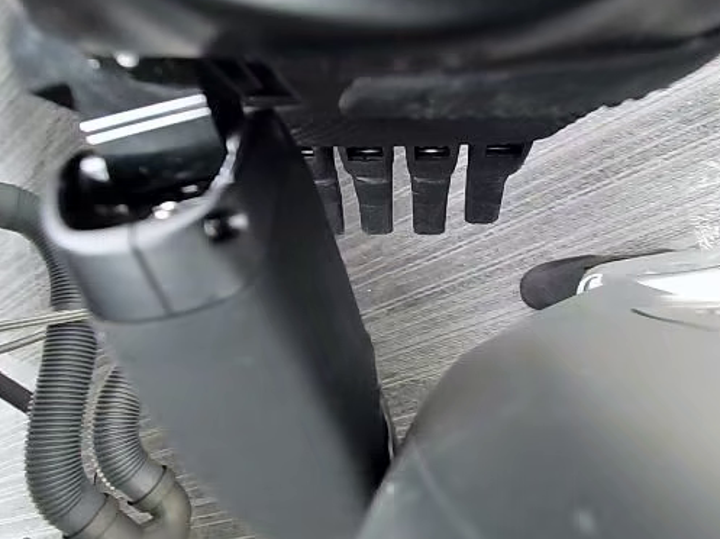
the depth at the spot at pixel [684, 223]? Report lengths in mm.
The range from the camera to the spot at pixel [684, 223] is 474 millimeters.
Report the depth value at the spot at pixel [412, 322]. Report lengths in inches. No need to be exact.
The range from the camera to the spot at pixel [412, 322] is 25 inches.
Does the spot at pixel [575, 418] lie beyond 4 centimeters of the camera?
yes
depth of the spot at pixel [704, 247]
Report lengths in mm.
Along the camera's viewing axis, the spot at pixel [704, 247] is 466 millimeters out.
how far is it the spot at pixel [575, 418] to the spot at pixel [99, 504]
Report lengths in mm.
As the crow flies, the spot at pixel [575, 418] to the spot at pixel [99, 504] is 526 millimeters.
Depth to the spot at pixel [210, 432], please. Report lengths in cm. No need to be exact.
The distance between the lens and the spot at pixel [210, 432] is 6 centimeters.
